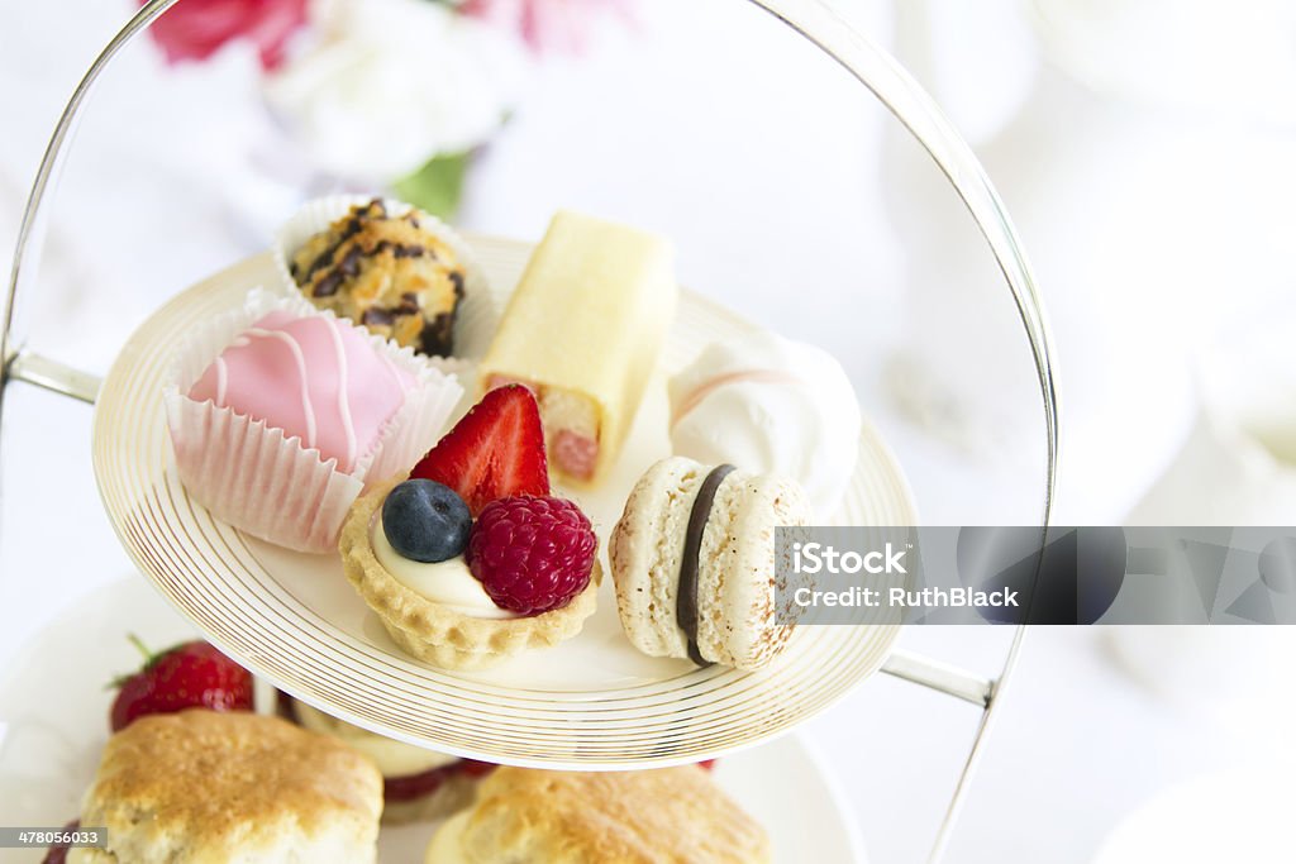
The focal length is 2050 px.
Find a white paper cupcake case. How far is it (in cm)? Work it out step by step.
Position in the image: (277, 461)
Edges: (171, 439), (438, 437)
Span in the image = sqrt((438 - 171)^2 + (439 - 437)^2) = 267 px
True span ≈ 5.3 cm
Depth = focal length * true span / span in the image = 2050 * 5.3 / 267 = 40.7 cm
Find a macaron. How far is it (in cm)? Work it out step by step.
Position in the image: (704, 562)
Edges: (699, 663), (709, 467)
Span in the image = sqrt((709 - 699)^2 + (663 - 467)^2) = 196 px
True span ≈ 3.7 cm
Depth = focal length * true span / span in the image = 2050 * 3.7 / 196 = 38.7 cm
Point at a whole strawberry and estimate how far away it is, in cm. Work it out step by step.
Position in the image: (180, 683)
Edges: (117, 693), (251, 673)
Span in the image = sqrt((251 - 117)^2 + (693 - 673)^2) = 135 px
True span ≈ 3.2 cm
Depth = focal length * true span / span in the image = 2050 * 3.2 / 135 = 48.6 cm
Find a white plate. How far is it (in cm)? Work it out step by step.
Position in the image: (424, 698)
Edges: (100, 485), (852, 686)
Span in the image = sqrt((852 - 100)^2 + (686 - 485)^2) = 778 px
True span ≈ 15.0 cm
Depth = focal length * true span / span in the image = 2050 * 15.0 / 778 = 39.5 cm
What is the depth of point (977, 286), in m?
0.607
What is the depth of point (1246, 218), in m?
0.570
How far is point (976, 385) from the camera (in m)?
0.634
